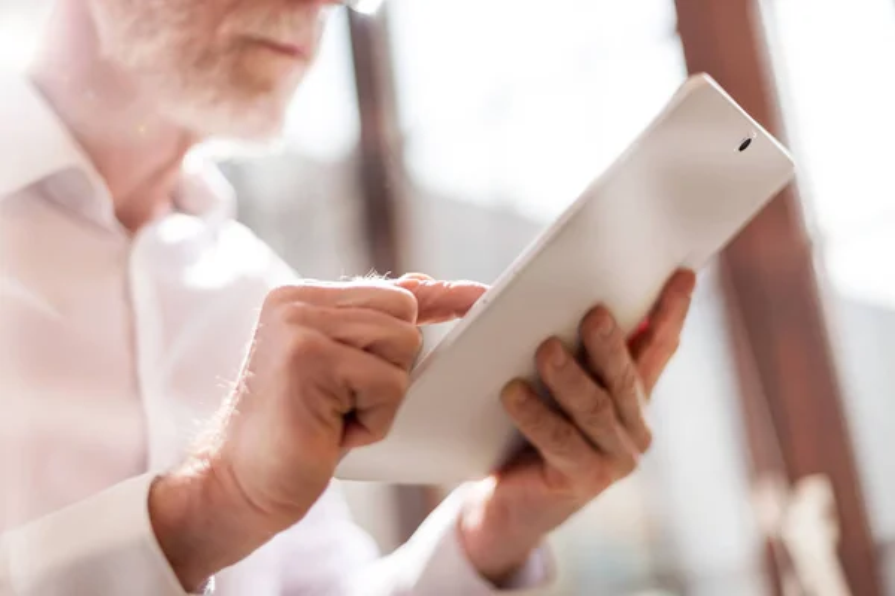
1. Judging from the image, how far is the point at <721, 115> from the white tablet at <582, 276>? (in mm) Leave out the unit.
88
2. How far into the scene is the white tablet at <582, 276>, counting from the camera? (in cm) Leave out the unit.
62.6
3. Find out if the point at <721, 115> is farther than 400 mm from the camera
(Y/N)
Y
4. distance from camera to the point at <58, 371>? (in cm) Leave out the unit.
72.3
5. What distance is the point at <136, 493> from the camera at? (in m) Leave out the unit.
0.631
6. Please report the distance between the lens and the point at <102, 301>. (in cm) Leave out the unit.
77.1
